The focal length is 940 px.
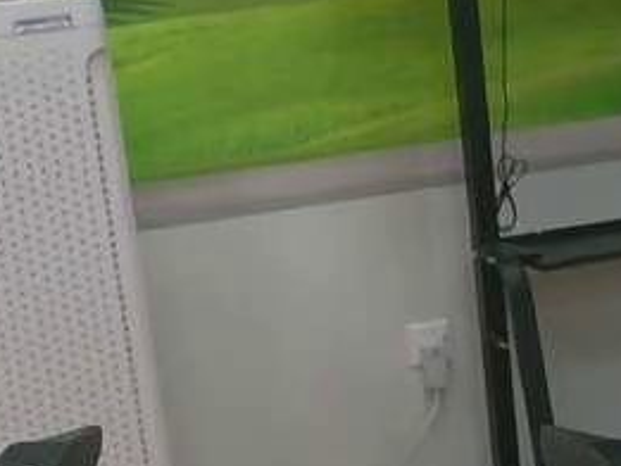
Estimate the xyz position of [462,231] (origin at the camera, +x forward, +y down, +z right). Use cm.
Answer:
(178.4, -0.2, 28.6)

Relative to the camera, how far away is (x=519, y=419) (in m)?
1.84

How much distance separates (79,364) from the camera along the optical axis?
3.844 feet

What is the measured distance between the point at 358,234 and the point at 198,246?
0.972 feet

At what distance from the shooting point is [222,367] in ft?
5.71

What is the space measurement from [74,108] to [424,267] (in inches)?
33.45

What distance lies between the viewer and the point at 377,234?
1.76 metres

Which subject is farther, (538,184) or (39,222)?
(538,184)

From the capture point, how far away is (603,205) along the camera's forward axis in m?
1.82

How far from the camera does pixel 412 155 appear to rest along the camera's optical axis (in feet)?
5.73

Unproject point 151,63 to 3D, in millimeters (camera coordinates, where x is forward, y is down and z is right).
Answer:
(1644, -300, -282)

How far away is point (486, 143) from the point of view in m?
1.62

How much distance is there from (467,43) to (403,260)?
42.2 centimetres

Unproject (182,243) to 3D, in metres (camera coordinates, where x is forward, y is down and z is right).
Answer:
(1.698, 0.020, -0.234)

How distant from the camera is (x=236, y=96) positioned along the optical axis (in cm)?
167.8

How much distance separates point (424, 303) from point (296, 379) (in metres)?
0.28

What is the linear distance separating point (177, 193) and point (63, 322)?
1.830 ft

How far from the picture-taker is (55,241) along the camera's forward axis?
1.15 metres

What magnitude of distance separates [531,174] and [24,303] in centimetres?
102.5
